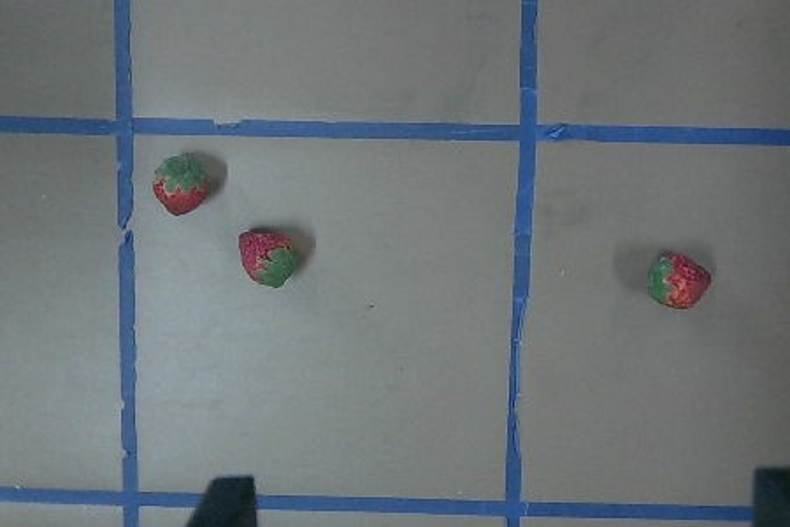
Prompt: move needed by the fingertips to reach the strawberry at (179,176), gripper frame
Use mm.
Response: 163 left, 38 up, 310 forward

